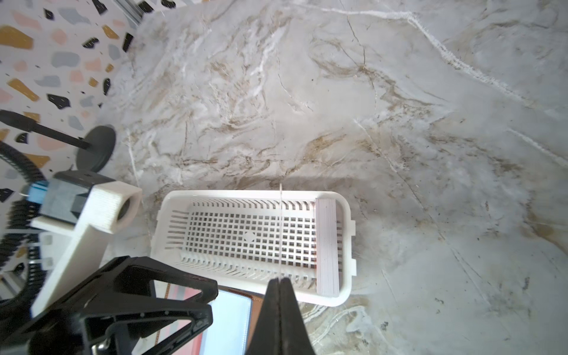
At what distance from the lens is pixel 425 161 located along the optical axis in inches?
9.22

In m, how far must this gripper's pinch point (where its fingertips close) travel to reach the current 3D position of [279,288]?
0.012

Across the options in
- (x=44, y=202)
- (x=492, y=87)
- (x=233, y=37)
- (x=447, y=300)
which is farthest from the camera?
(x=233, y=37)

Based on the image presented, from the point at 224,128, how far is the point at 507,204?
0.378 m

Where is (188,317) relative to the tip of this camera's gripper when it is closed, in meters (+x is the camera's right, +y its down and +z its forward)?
(-0.069, 0.051, 0.058)

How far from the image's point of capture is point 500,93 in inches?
8.95

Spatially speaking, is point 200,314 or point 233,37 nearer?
point 200,314

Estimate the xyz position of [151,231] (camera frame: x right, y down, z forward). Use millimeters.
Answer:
(-224, 91, 350)

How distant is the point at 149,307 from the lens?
0.142m

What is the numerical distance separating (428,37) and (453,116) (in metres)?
0.118

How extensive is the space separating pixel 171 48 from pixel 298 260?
1.794 ft

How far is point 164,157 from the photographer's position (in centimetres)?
39.2

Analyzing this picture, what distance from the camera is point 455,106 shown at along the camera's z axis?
0.785 ft

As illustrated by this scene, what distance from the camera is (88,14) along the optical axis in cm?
53.1

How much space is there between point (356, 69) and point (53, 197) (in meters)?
0.354

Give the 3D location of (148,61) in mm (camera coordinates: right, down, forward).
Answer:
(-336, -277, 513)

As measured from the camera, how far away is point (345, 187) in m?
0.258

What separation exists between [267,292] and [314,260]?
18.0cm

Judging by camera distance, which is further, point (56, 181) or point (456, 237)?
point (456, 237)

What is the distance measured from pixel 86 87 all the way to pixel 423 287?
837 mm

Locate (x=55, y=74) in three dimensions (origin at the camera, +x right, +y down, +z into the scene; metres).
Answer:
(-0.559, -0.238, 0.497)

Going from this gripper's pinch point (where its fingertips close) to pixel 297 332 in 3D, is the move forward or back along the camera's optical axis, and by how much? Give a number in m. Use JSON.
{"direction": "back", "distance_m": 0.031}

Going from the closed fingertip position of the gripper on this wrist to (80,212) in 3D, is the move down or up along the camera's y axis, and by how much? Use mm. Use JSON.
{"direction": "up", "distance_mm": 27}

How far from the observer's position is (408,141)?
24.7cm

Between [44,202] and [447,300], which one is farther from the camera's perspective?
[447,300]

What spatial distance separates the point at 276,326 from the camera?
0.217 feet

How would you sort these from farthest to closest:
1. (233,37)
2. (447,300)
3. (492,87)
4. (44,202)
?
(233,37) > (492,87) > (447,300) > (44,202)
